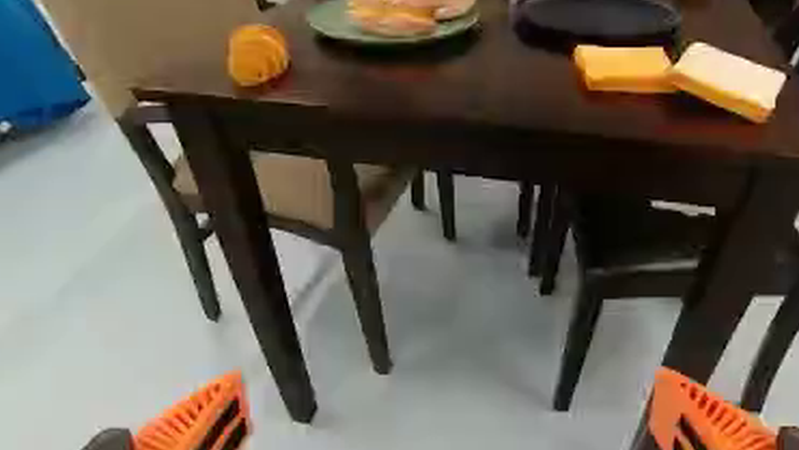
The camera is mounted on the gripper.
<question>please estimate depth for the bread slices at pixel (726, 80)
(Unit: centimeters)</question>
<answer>The camera is 54.0 cm from the bread slices at pixel (726, 80).</answer>
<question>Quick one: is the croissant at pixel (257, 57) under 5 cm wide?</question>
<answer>no</answer>
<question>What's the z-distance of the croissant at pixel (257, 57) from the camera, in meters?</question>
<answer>I'd estimate 0.574 m.</answer>
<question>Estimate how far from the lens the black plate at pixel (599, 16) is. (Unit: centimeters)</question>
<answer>The depth is 78.7 cm.</answer>
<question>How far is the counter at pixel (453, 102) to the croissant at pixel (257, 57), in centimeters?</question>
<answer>roughly 22.7 cm</answer>
